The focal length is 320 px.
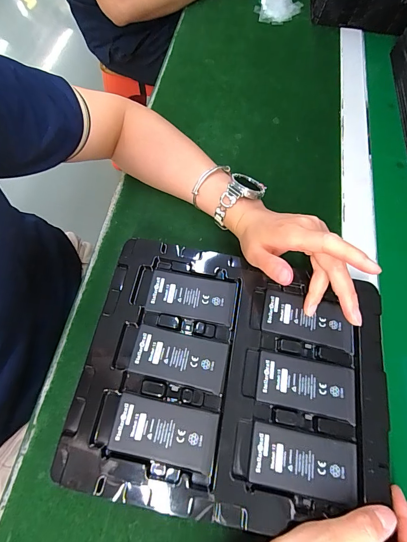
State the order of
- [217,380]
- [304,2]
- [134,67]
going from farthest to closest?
[134,67] → [304,2] → [217,380]

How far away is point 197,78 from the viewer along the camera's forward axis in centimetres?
48.8

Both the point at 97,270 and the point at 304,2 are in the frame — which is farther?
the point at 304,2

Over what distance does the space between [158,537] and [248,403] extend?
132 mm

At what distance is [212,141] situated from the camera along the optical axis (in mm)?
448

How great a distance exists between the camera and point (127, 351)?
1.072 feet

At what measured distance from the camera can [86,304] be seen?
14.80 inches

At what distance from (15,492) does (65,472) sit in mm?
67

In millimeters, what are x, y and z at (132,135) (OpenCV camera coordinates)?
(-87, -168, 371)

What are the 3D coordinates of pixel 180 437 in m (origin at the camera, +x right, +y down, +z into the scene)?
(-0.020, 0.136, 0.309)

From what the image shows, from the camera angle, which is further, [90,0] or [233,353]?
[90,0]

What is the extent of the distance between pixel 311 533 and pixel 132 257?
0.266 metres

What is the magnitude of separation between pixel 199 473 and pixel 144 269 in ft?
0.597

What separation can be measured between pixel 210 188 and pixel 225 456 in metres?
0.260

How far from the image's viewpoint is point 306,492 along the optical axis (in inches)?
11.85

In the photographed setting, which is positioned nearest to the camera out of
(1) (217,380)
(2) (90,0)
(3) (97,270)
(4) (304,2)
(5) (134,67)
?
(1) (217,380)

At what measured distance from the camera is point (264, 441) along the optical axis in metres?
0.311

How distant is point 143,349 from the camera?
0.328 meters

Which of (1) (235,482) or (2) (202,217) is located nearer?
(1) (235,482)

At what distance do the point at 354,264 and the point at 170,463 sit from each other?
22.2 centimetres

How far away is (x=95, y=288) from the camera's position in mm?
382

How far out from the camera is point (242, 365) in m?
0.330

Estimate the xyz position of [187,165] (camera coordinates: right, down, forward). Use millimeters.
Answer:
(-19, -129, 371)
